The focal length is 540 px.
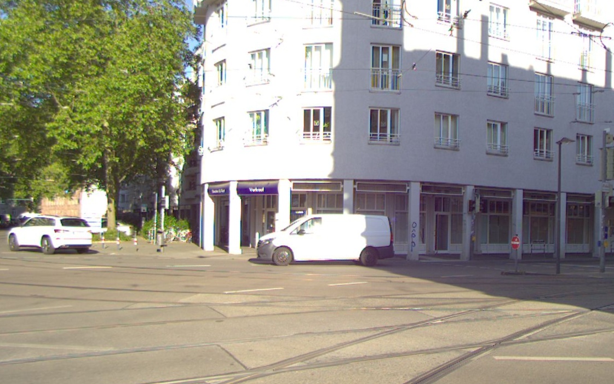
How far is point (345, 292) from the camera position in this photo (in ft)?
26.9

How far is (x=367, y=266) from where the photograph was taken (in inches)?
496

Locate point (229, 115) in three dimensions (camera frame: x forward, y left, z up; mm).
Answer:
(26922, 3719, 3545)

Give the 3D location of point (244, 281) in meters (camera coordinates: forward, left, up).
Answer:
(8.76, 0.99, -1.39)

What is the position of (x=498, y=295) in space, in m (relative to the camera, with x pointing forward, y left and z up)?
(8.32, -3.06, -1.58)

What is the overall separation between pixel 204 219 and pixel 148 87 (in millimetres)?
9563

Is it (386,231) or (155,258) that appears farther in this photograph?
(386,231)

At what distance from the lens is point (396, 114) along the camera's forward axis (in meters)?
24.3

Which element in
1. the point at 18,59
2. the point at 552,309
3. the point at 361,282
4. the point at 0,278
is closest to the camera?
the point at 552,309

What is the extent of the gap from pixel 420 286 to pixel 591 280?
501cm

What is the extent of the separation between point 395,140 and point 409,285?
15281mm

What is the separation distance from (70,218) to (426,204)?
55.3ft

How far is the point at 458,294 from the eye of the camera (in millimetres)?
8406

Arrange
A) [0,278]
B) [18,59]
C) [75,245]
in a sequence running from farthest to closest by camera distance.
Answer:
1. [18,59]
2. [75,245]
3. [0,278]

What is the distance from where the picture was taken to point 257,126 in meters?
25.9

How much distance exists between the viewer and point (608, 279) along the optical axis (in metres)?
11.9

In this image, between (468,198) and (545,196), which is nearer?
(468,198)

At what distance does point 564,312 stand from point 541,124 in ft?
74.8

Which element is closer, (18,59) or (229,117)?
(229,117)

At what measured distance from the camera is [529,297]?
831cm

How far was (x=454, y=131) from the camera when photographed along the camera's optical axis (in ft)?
82.1

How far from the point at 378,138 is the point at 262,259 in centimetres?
1216

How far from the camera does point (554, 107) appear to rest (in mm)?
27979
